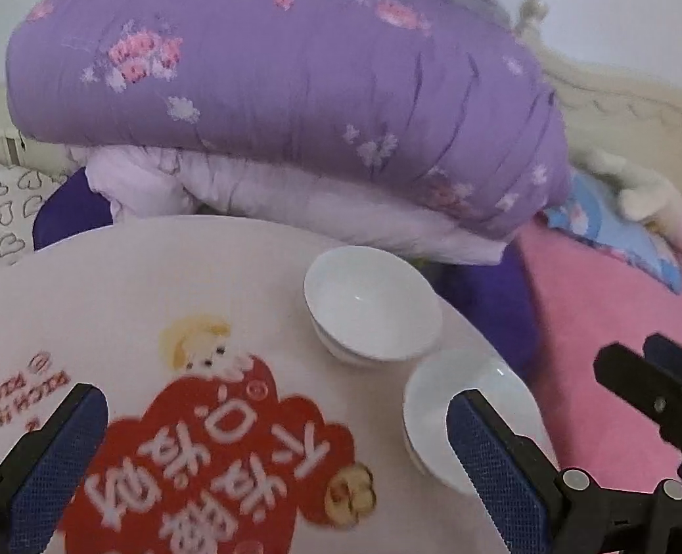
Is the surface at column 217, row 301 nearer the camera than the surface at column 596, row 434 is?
yes
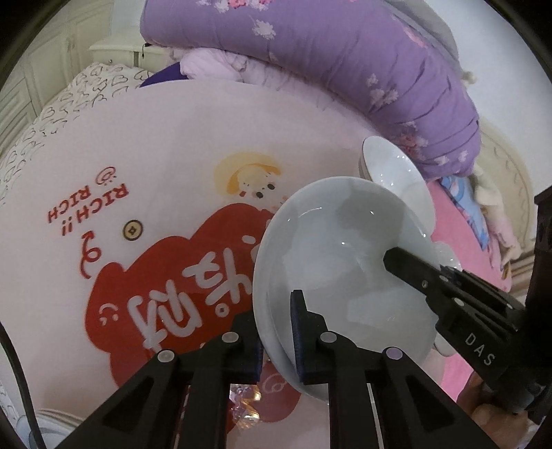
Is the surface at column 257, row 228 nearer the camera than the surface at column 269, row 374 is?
no
